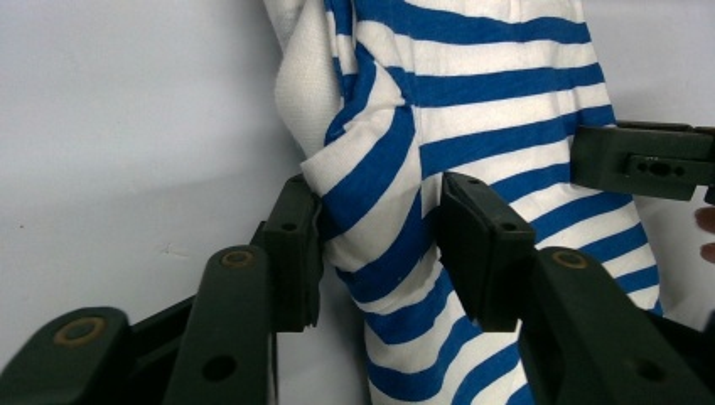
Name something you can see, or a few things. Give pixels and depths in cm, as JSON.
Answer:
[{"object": "cloth", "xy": [471, 93], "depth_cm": 11.6}]

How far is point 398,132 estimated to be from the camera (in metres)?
0.08

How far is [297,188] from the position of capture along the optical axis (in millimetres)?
84

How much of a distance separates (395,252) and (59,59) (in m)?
0.09

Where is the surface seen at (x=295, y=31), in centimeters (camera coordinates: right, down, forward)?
(-1.4, -4.0, 8.5)

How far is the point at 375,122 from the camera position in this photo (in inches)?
3.15

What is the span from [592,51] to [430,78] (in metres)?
0.09

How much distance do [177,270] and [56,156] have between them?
0.121ft

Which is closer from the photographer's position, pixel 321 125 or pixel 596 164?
pixel 321 125

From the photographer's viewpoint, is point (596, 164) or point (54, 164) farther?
point (596, 164)

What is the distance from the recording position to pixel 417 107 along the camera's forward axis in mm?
95

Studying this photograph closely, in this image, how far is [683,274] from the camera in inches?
8.56

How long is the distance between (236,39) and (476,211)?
3.13 inches

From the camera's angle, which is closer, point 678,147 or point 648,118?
point 678,147

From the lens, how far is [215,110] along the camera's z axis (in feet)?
0.32

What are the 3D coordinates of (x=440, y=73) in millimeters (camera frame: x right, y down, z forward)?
(25, -39, 109)

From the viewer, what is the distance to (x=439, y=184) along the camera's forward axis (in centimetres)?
10.0

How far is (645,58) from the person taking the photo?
0.21 metres
